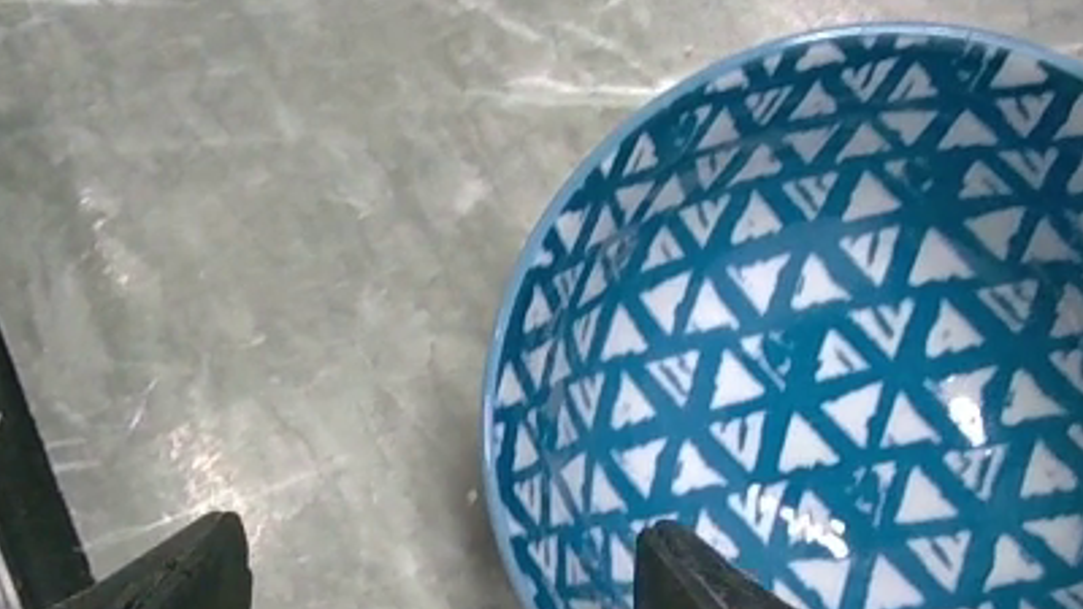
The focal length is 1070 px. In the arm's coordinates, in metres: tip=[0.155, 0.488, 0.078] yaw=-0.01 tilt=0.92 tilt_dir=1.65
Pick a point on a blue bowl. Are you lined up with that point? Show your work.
Blue bowl: at (908, 377)
Going straight down, the gripper lands at: (465, 525)
Error right in the image ~ 0.076 m
Error up in the image ~ 0.024 m
Image right, in the arm's axes = (cos(yaw), sin(yaw)) = (cos(-0.01), sin(-0.01)) = (1.000, -0.010)
Image up, in the arm's axes = (-sin(yaw), cos(yaw)) = (0.010, 1.000)
Move = error right * image right + error up * image up = 0.076 * (1.000, -0.010) + 0.024 * (0.010, 1.000) = (0.076, 0.023) m
Target = tip + move = (0.155, 0.488) + (0.076, 0.023) = (0.231, 0.511) m
Distance to move = sqrt(0.076**2 + 0.023**2) = 0.079 m
Lined up (within 0.02 m)? 0.079 >= 0.02, so no
